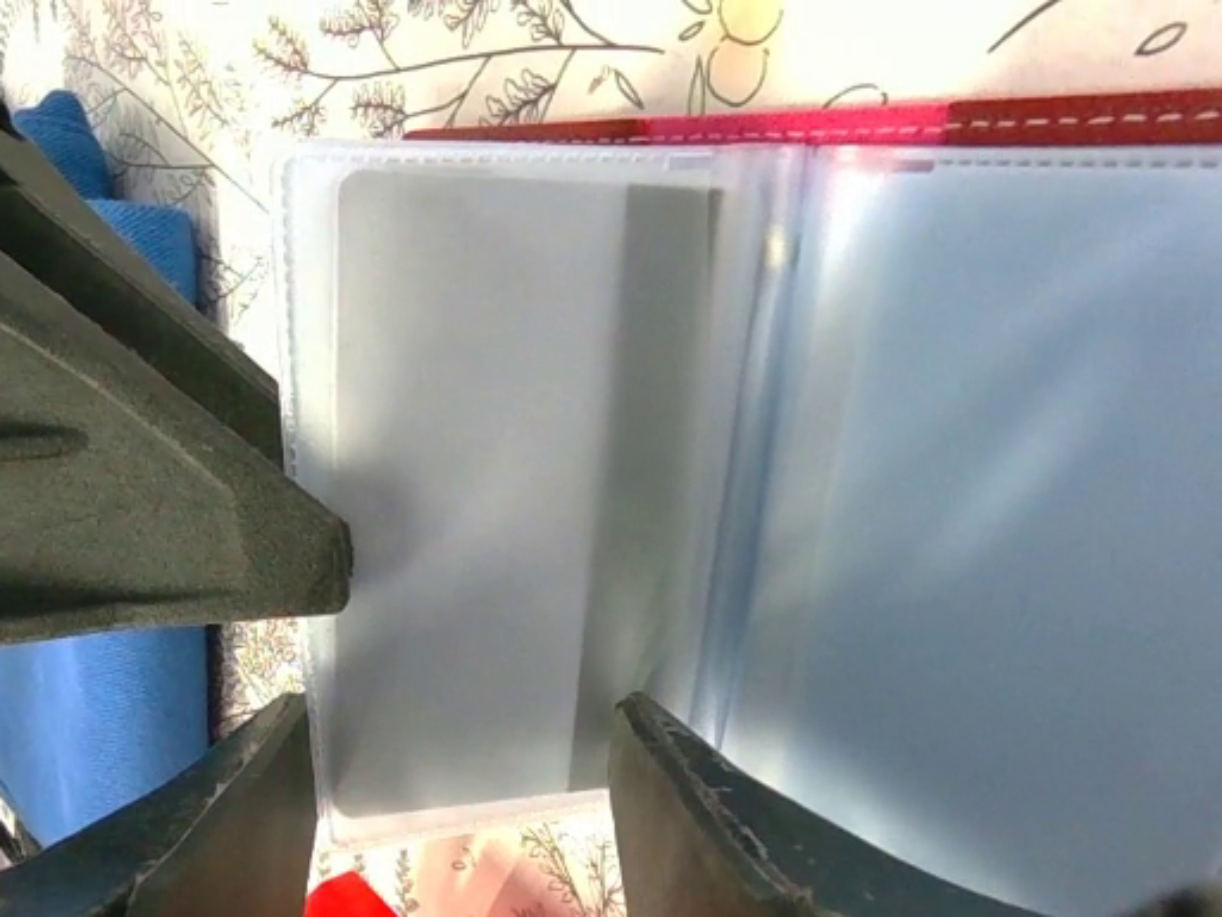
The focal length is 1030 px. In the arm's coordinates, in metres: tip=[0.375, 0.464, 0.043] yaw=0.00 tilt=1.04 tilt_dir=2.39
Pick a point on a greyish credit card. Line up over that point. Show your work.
Greyish credit card: pixel (499, 456)
Spot straight below the gripper: (463, 710)
Error right in the image ≈ 0.011 m
Error up in the image ≈ 0.038 m
Image right, in the arm's axes = (cos(yaw), sin(yaw)) = (cos(0.00), sin(0.00)) = (1.000, 0.000)
Image up, in the arm's axes = (-sin(yaw), cos(yaw)) = (0.000, 1.000)
Move = error right * image right + error up * image up = 0.011 * (1.000, 0.000) + 0.038 * (0.000, 1.000) = (0.011, 0.038) m
New position = tip + move = (0.375, 0.464) + (0.011, 0.038) = (0.386, 0.502) m
Distance to move = sqrt(0.011^2 + 0.038^2) = 0.040 m
Already lined up (within 0.02 m)? 0.040 >= 0.02, so no
